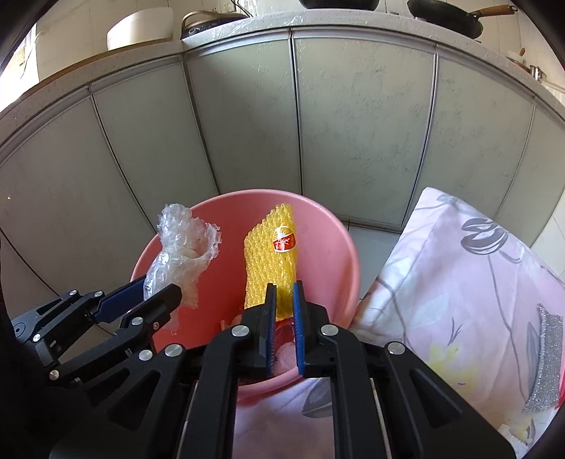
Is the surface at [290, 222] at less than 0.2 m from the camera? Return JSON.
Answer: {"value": true}
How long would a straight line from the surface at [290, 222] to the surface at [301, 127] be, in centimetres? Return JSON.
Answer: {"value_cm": 57.2}
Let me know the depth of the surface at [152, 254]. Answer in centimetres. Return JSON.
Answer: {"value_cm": 21.4}
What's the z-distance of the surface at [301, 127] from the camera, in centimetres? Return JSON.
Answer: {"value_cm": 61.7}
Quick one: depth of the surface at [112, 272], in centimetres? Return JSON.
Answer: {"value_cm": 46.9}
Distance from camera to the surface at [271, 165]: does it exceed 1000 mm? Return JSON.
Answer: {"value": false}
